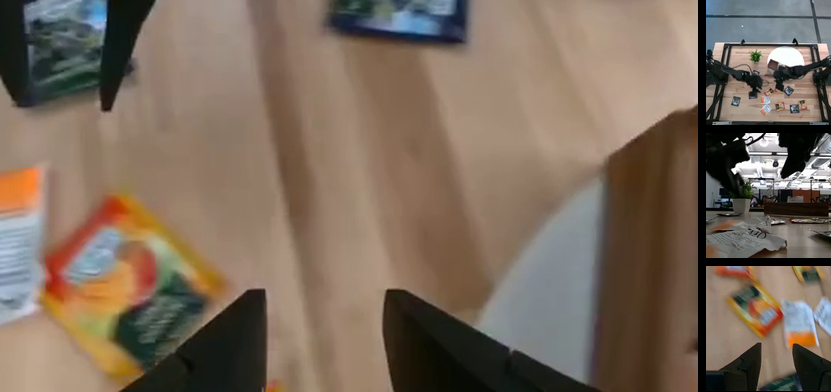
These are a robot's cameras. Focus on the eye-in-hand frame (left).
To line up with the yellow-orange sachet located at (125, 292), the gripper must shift left.
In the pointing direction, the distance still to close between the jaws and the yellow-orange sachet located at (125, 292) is 113 millimeters.
